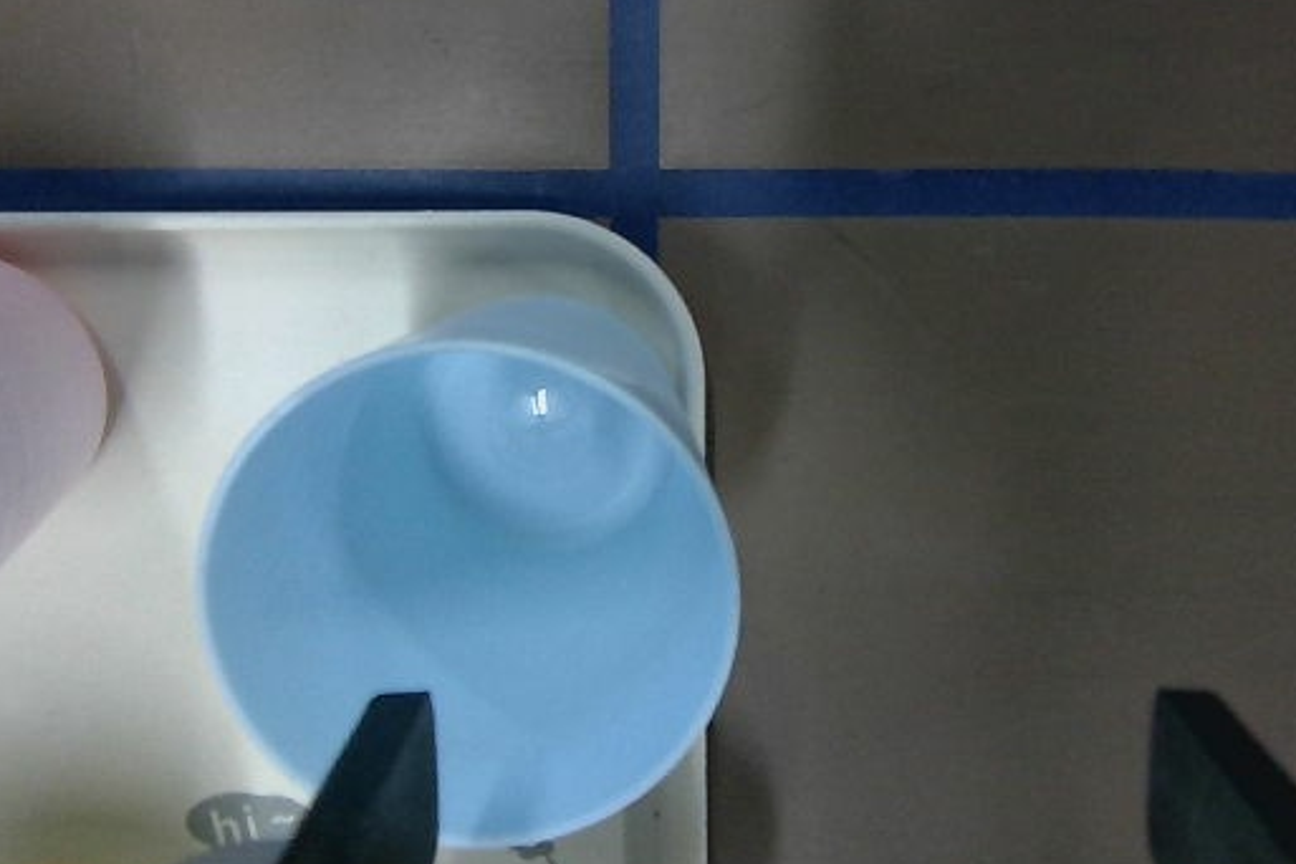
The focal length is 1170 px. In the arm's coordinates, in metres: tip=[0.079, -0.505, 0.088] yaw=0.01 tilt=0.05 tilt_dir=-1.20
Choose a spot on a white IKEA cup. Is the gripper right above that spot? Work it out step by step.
White IKEA cup: pixel (3, 385)
Going straight down, the gripper lands at: (766, 490)
Offset right in the image ≈ -0.134 m
Offset up in the image ≈ 0.037 m
Image right, in the arm's axes = (cos(yaw), sin(yaw)) = (cos(0.01), sin(0.01)) = (1.000, 0.010)
Image up, in the arm's axes = (-sin(yaw), cos(yaw)) = (-0.010, 1.000)
Move = offset right × image right + offset up × image up = -0.134 × (1.000, 0.010) + 0.037 × (-0.010, 1.000) = (-0.134, 0.036) m
Goal = tip + move = (0.079, -0.505) + (-0.134, 0.036) = (-0.055, -0.469) m
Distance to move = √((-0.134)² + 0.036²) = 0.139 m
Lined up (within 0.02 m)? 0.139 ≥ 0.02, so no
